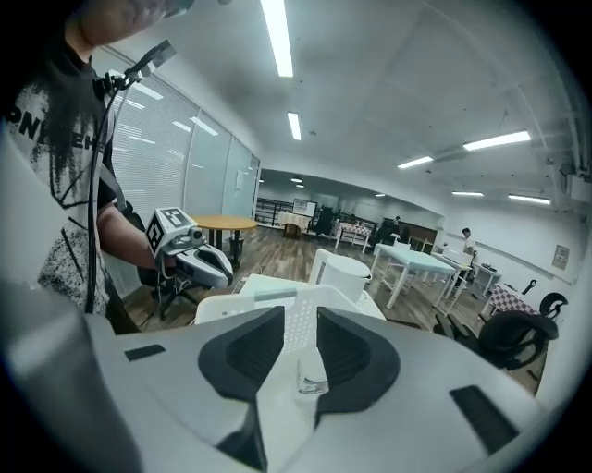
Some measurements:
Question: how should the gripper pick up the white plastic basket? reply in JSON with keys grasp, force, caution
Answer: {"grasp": "pinch the rim of one side wall between the jaws", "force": "light to moderate", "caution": "keep it level while lifting so anything inside doesn't slide out"}

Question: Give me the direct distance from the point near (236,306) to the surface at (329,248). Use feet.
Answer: Roughly 13.2 feet

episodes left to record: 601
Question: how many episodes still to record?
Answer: There are 601 episodes left to record.

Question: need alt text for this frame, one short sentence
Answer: Fisheye wrist view of gripper jaws over a white basket in a bright room with tables and chairs.

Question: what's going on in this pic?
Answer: A gripper with black finger pads points at a white perforated basket, while a person in a black printed shirt holds another gripper device at the left of a large room with tables and office chairs.

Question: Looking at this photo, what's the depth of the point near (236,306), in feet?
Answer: Roughly 0.7 feet

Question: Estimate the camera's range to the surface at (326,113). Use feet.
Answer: Roughly 9.3 feet

